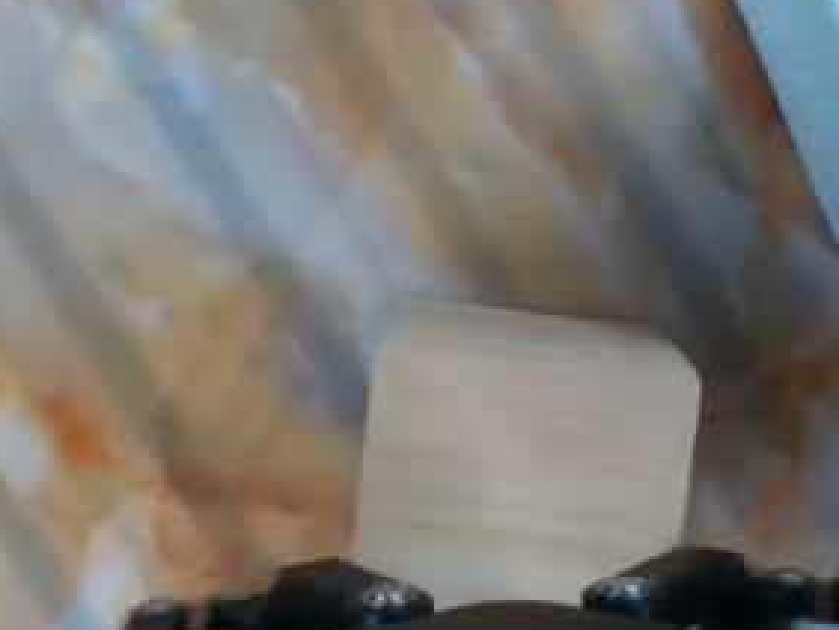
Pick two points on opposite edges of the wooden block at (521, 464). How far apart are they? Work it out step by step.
Real size ≈ 5.9 cm
Endpoints: (363, 444), (688, 486)
Size in the image = √((688 − 363)² + (486 − 444)²) = 328 px
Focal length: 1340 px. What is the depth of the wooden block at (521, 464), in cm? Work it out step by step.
Depth = focal length × real size / size in the image = 1340 × 5.9 / 328 = 24.1 cm
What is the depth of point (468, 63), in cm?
29.5
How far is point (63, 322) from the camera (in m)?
0.30
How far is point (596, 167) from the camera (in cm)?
29.8
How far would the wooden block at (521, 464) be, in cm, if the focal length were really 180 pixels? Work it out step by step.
Depth = focal length × real size / size in the image = 180 × 5.9 / 328 = 3.2 cm
